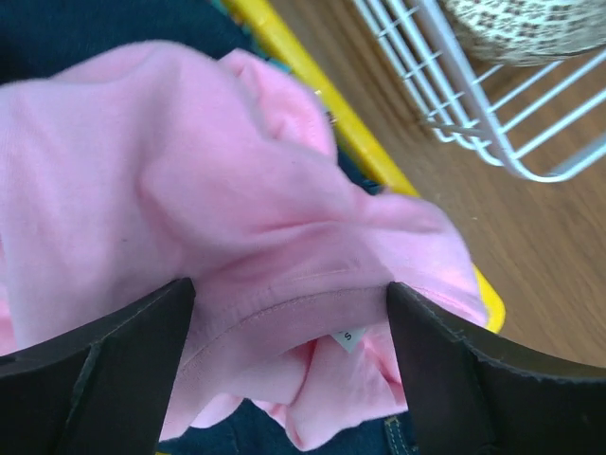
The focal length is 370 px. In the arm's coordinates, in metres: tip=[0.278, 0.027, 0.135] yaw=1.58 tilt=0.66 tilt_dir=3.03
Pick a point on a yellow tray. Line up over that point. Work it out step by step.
Yellow tray: at (276, 38)
Where the gripper would land: (288, 291)
Offset right in the image: about -0.003 m
Offset up in the image: about 0.112 m
Image right, in the arm's axes = (cos(yaw), sin(yaw)) = (cos(1.58), sin(1.58)) = (-0.009, 1.000)
Image up, in the arm's axes = (-sin(yaw), cos(yaw)) = (-1.000, -0.009)
Move = offset right * image right + offset up * image up = -0.003 * (-0.009, 1.000) + 0.112 * (-1.000, -0.009) = (-0.112, -0.004) m
Target = tip + move = (0.278, 0.027) + (-0.112, -0.004) = (0.166, 0.023) m
Length of the move = sqrt((-0.112)^2 + (-0.004)^2) = 0.112 m
Lined up before the move (within 0.02 m)? 0.112 >= 0.02, so no
